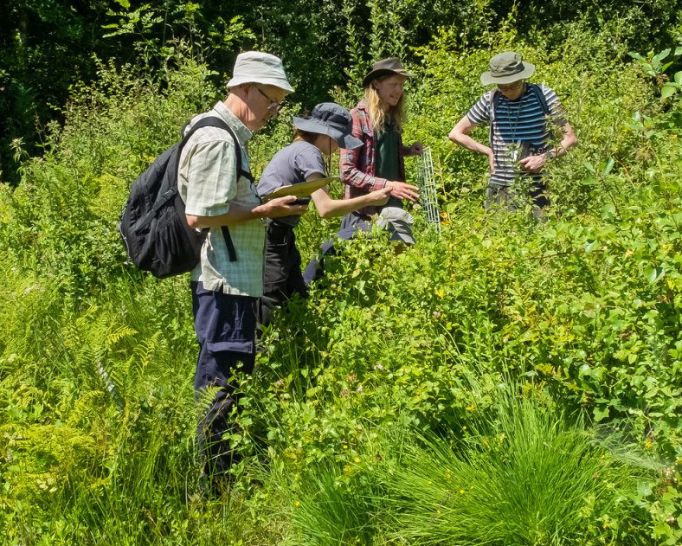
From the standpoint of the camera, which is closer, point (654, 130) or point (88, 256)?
point (654, 130)

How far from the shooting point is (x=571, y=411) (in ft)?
9.56

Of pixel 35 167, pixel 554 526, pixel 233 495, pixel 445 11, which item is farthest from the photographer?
pixel 445 11

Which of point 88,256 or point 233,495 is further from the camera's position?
point 88,256

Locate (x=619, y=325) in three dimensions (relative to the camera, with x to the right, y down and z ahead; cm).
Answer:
(98, 19, 245)

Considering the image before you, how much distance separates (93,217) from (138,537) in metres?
3.38

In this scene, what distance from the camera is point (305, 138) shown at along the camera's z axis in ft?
13.4

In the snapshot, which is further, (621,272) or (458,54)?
(458,54)

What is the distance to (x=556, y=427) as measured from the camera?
9.23 ft

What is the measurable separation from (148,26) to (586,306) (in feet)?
18.8

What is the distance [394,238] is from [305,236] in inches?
33.2

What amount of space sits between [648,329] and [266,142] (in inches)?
228

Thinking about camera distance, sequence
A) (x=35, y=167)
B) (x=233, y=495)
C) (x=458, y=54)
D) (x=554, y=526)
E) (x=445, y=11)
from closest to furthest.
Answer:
(x=554, y=526) → (x=233, y=495) → (x=35, y=167) → (x=458, y=54) → (x=445, y=11)

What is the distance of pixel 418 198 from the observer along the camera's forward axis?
431 centimetres

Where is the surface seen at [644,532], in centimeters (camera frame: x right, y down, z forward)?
(106, 91, 244)

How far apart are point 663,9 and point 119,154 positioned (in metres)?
13.9

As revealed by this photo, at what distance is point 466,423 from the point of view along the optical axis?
2941 mm

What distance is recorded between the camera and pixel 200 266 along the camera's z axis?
3180mm

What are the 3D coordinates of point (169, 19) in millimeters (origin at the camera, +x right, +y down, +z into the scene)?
(-3955, -5839, 16005)

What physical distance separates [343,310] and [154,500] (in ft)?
4.28

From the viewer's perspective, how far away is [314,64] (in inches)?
652

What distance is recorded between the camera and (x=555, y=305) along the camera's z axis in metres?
2.99

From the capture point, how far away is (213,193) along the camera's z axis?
2933mm
